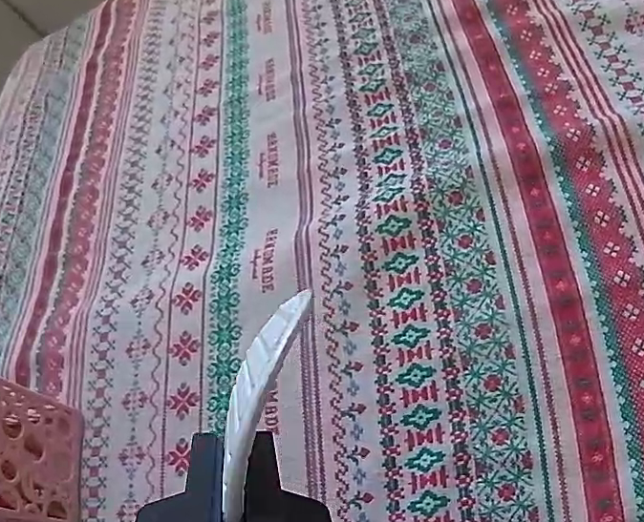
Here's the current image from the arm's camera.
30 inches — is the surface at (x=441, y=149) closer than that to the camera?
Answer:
yep
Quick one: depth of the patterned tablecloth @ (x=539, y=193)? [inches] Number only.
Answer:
10.1
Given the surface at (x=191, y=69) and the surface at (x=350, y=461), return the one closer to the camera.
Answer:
surface at (x=350, y=461)
